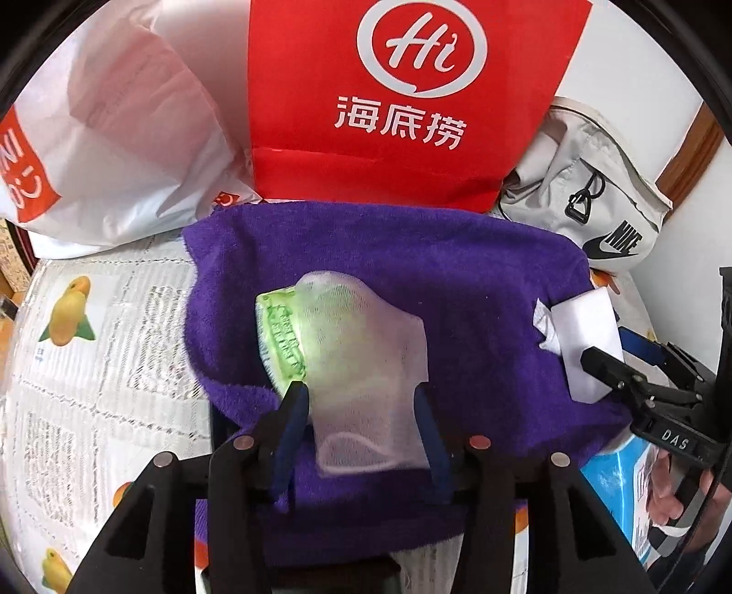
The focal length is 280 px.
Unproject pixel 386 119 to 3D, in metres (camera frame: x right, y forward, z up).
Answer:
(0.018, 0.163, 0.140)

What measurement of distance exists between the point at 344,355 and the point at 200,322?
7.7 cm

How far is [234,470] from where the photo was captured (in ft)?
0.202

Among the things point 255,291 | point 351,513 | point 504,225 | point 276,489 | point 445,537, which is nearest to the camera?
point 276,489

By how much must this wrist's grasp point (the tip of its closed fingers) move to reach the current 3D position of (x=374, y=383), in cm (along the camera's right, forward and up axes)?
(0.7, 1.1, 0.1)

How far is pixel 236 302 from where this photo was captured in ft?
0.472

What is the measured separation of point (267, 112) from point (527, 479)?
0.806ft

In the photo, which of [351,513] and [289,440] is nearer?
[289,440]

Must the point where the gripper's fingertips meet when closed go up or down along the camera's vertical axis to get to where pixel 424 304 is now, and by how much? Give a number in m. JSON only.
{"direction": "up", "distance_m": 0.044}

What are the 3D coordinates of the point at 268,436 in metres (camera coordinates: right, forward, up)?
(-0.029, 0.078, -0.037)

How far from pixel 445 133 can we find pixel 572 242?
0.189 metres

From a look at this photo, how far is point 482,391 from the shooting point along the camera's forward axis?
17.3 cm

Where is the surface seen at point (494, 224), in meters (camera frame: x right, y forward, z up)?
(0.117, 0.218, 0.082)

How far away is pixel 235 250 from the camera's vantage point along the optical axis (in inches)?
6.10

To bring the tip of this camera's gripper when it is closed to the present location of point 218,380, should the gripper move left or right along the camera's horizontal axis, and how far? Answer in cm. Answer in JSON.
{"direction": "left", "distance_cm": 6.4}

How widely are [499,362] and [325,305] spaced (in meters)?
0.131

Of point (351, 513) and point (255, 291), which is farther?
point (255, 291)

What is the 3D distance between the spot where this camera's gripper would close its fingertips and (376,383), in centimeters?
1.4

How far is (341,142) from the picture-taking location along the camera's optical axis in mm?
182

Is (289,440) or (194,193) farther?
(194,193)

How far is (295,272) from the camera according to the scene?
0.184 metres

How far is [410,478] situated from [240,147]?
0.278m

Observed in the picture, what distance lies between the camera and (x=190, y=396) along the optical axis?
13.9 cm

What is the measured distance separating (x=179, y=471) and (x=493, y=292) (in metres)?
0.236

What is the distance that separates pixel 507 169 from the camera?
19.7 centimetres

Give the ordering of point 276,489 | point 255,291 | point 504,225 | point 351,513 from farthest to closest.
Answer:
point 504,225 → point 255,291 → point 351,513 → point 276,489

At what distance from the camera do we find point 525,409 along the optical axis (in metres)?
0.170
